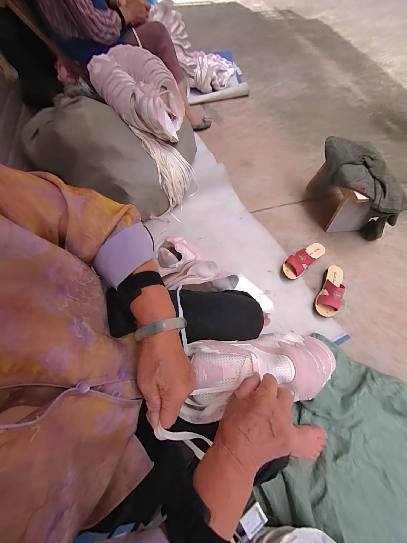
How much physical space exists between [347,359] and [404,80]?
2.31 meters

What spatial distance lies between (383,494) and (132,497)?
71.7cm

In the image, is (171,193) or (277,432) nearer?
(277,432)

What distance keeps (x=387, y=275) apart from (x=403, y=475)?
2.215 feet

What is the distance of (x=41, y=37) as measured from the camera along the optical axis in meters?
0.82

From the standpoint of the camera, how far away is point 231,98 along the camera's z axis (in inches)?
56.41

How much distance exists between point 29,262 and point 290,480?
805mm

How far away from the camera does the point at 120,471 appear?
0.28 m

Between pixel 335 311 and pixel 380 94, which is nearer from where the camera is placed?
pixel 335 311

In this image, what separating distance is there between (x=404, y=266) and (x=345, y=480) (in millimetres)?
839

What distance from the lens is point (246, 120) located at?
4.362 ft

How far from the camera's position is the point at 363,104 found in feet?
4.71

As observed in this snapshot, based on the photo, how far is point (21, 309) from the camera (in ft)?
0.58

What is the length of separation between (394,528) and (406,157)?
164.4 cm

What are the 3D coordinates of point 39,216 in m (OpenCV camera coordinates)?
(-0.170, -0.057, 0.209)

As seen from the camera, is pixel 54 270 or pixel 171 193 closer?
pixel 54 270

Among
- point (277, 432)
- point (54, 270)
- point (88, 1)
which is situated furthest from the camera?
point (88, 1)

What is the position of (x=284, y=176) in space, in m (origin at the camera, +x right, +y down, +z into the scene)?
(0.451, -0.528, 1.128)

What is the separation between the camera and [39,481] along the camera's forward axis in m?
0.17

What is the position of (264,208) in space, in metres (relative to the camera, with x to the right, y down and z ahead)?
(0.309, -0.319, 1.032)

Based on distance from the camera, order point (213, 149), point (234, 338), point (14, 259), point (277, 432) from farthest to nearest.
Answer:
point (213, 149) > point (234, 338) > point (277, 432) > point (14, 259)

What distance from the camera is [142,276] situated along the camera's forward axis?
0.27 metres

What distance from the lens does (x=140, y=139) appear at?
880 mm
